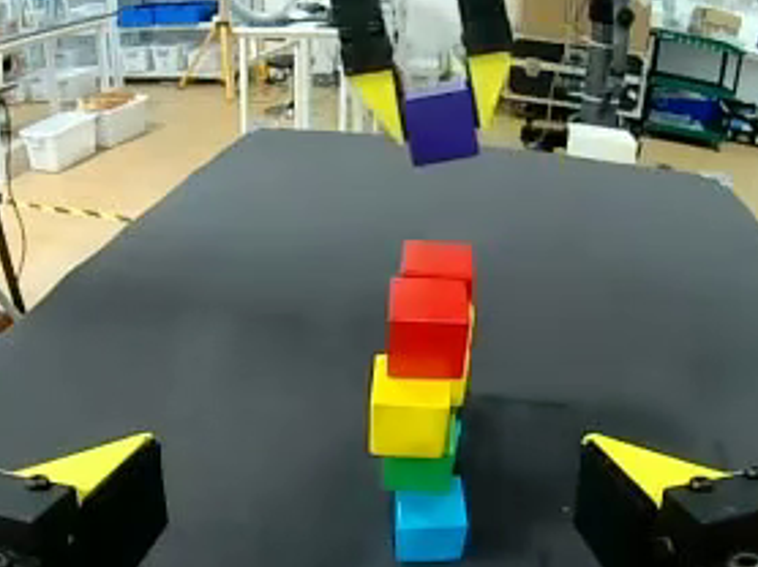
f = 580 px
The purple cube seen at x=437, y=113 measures 2.9 centimetres across.
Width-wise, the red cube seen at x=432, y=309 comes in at 2.9 centimetres.
